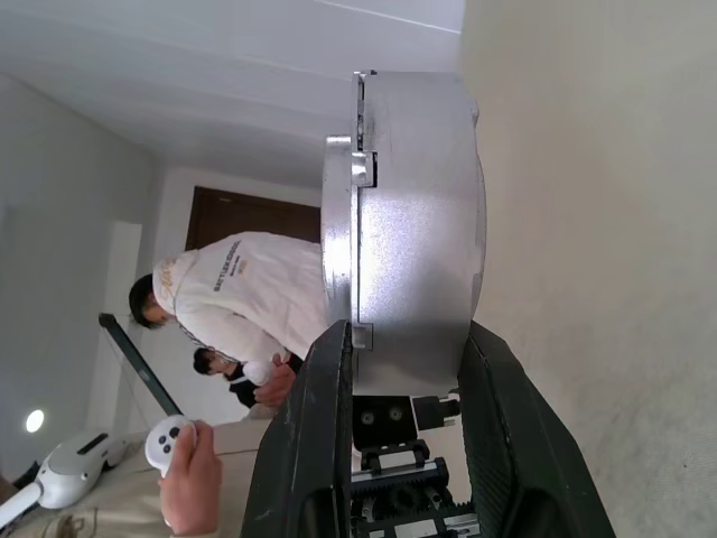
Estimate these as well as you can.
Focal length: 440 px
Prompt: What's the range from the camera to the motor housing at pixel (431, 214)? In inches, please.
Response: It's roughly 3.4 inches from the lens.

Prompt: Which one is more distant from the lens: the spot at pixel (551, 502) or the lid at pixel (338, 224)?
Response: The lid at pixel (338, 224).

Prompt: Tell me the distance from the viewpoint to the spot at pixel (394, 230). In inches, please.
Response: The depth is 3.4 inches.

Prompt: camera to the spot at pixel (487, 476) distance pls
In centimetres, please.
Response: Estimated at 7.3 centimetres.

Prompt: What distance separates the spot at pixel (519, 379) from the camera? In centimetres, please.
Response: It's 7.6 centimetres away.

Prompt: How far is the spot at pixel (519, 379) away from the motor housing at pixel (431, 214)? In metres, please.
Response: Looks like 0.034 metres.

